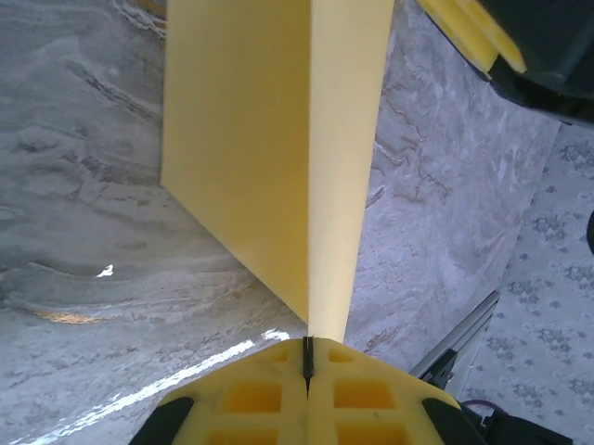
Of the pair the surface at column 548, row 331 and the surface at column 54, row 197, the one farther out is the surface at column 548, row 331.
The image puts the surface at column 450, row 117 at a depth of 22.2 cm.
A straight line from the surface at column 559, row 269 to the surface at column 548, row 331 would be 10.8 cm long.
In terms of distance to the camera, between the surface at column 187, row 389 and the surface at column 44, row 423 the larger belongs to the surface at column 44, row 423.
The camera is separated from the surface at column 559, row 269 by 56.8 cm.
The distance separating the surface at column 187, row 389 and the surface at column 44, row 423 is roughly 6.4 cm.
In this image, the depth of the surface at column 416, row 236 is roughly 24.8 cm.
